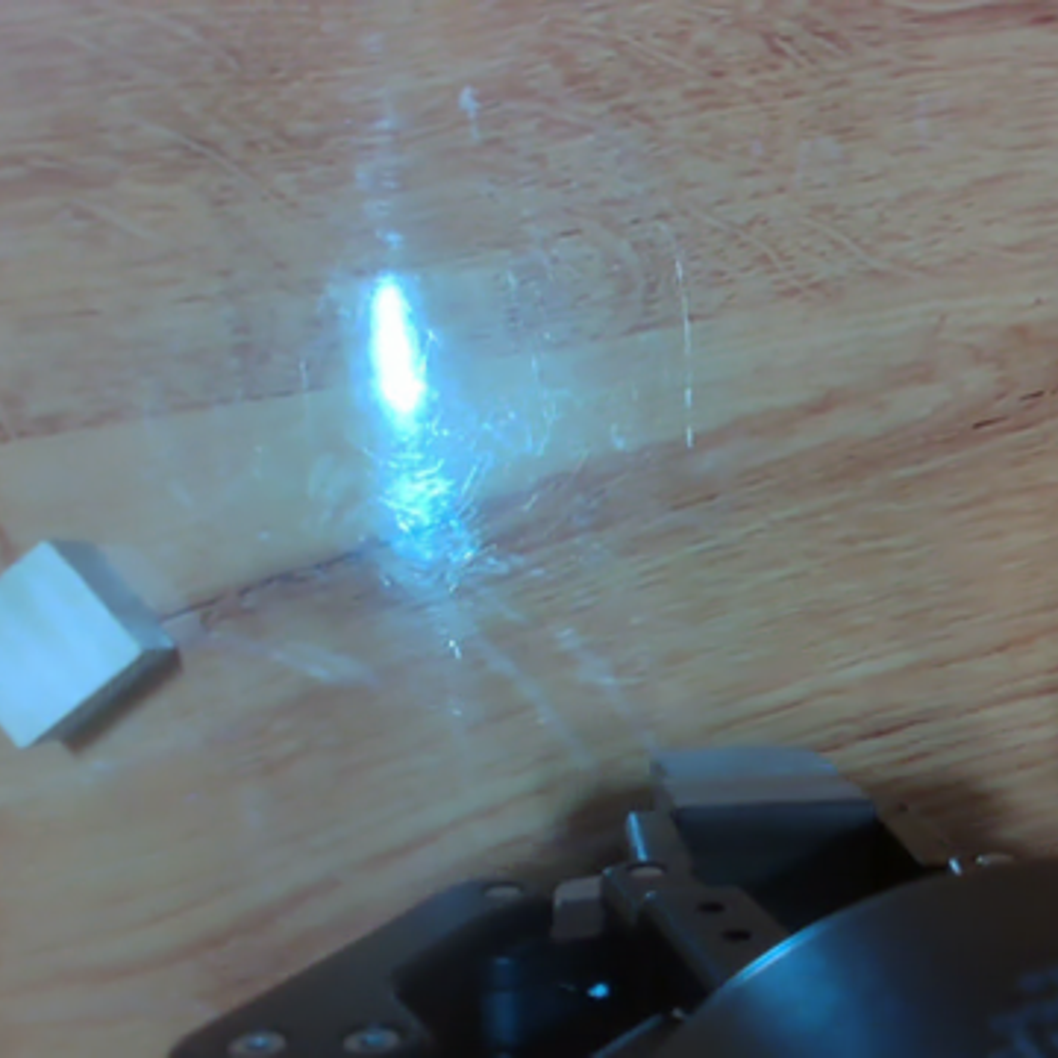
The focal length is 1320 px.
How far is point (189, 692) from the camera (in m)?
0.292
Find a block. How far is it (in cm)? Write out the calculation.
Position in the image: (51, 645)
Edges: (0, 578), (104, 706)
Apparent span = √((104 - 0)² + (706 - 578)²) = 165 px
True span ≈ 3.2 cm
Distance from the camera = focal length × true span / apparent span = 1320 × 3.2 / 165 = 25.6 cm
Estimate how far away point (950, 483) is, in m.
0.300
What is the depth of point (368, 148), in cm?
29.8
